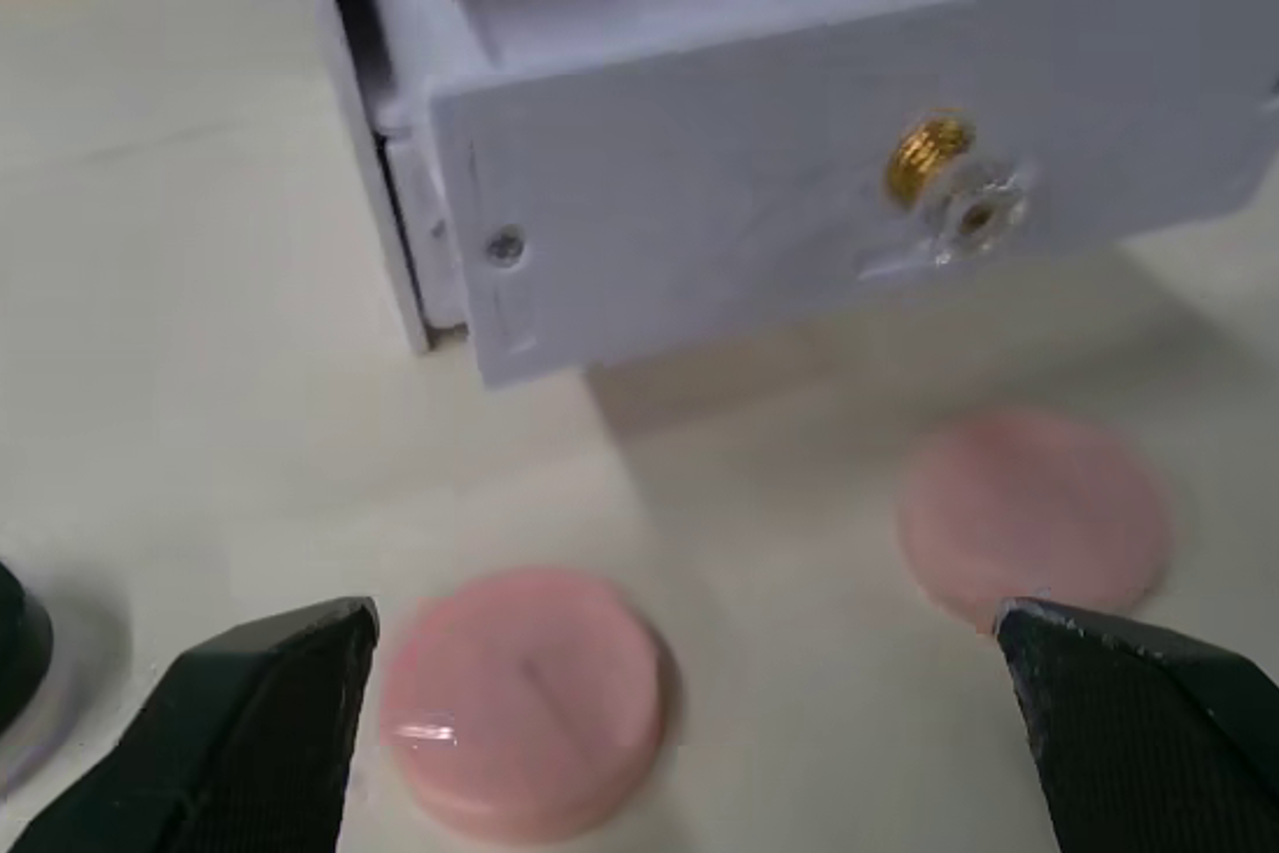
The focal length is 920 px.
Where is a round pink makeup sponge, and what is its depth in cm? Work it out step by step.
Location: (523, 681)
Endpoints: (380, 706), (660, 706)
Apparent size = 660 − 380 = 280 px
Physical size ≈ 5.4 cm
Depth = focal length × physical size / apparent size = 920 × 5.4 / 280 = 17.7 cm
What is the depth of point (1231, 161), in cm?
16.1
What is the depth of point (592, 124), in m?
0.13
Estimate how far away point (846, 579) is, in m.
0.20
